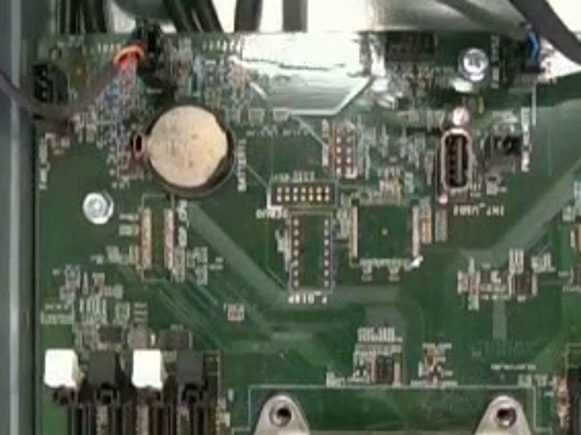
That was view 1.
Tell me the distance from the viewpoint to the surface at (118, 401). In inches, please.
~7.8 inches
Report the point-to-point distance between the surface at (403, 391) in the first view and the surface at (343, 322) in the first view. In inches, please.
~0.9 inches
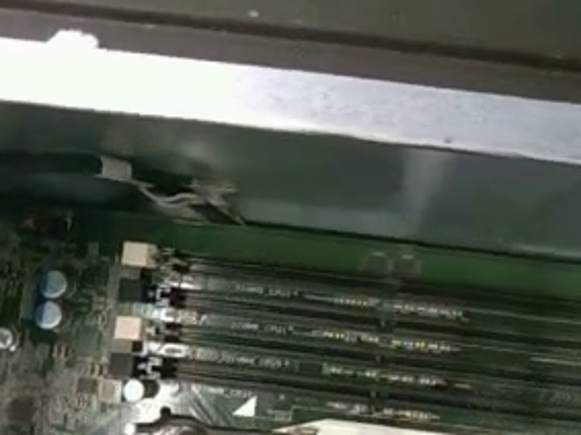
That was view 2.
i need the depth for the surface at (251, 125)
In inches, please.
~3.6 inches
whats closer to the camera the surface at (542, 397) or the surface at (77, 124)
the surface at (77, 124)
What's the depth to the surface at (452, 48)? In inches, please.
~3.5 inches
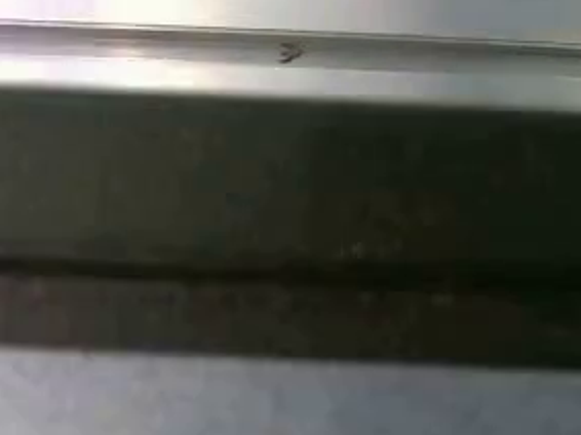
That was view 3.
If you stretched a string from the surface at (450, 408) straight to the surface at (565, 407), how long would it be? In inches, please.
~0.2 inches
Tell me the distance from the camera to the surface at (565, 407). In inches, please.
~1.4 inches
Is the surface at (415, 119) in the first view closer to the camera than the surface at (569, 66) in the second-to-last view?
no
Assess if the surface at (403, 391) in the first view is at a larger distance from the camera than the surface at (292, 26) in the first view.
no
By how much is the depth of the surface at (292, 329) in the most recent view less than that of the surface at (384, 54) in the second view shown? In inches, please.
2.1 inches
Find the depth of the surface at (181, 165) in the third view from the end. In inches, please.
~8.1 inches
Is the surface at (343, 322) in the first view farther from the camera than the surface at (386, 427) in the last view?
yes
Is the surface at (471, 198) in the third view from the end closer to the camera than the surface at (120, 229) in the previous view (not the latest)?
yes
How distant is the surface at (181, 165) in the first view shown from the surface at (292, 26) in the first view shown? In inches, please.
~2.1 inches
